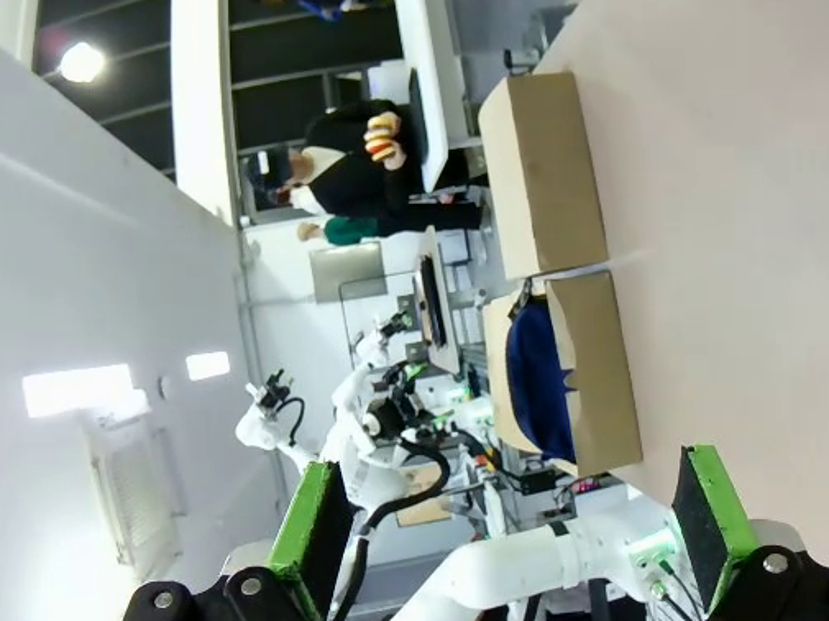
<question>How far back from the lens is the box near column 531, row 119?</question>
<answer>27.1 in</answer>
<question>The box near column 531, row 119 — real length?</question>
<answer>9.4 in</answer>
